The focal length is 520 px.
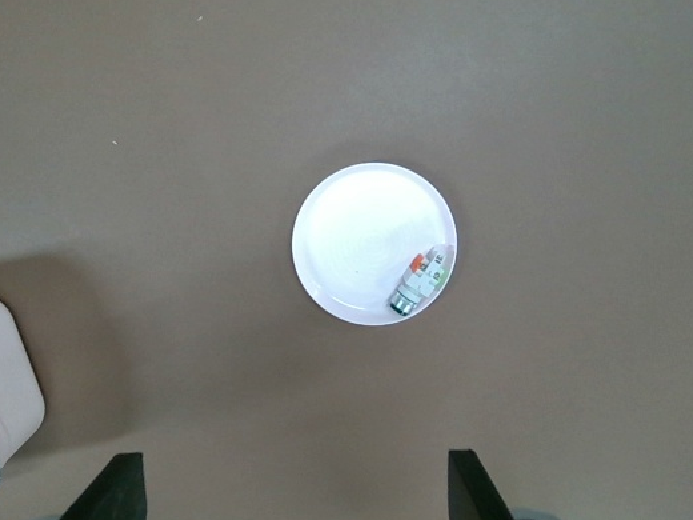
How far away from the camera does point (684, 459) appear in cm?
63.6

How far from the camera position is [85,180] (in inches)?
23.20

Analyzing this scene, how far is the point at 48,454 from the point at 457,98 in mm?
677

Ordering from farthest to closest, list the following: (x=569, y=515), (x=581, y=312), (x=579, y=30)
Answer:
1. (x=569, y=515)
2. (x=581, y=312)
3. (x=579, y=30)

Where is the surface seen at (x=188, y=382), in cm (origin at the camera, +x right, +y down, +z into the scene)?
(-19.7, 15.2, 63.3)

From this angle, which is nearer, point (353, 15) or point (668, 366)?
point (353, 15)

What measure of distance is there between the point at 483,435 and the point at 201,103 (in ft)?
1.69

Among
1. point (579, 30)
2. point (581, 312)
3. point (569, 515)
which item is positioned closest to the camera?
point (579, 30)

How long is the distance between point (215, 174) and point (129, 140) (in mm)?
104

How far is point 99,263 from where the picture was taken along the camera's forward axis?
0.61 metres

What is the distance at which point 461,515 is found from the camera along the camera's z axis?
0.440ft

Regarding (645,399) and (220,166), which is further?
(645,399)

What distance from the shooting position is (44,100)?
573 millimetres

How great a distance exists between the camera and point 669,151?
0.57 meters

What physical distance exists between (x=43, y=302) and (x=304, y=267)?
328 millimetres

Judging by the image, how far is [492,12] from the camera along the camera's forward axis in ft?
1.79

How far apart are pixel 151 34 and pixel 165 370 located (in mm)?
390

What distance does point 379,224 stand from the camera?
58.6 centimetres

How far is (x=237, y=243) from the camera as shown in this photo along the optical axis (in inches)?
23.56

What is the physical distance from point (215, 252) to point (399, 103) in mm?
268

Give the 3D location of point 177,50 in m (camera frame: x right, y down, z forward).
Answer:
(-0.184, -0.229, 0.560)

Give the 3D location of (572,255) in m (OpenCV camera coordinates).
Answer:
(0.256, -0.005, 0.592)

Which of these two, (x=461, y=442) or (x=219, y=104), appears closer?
(x=219, y=104)
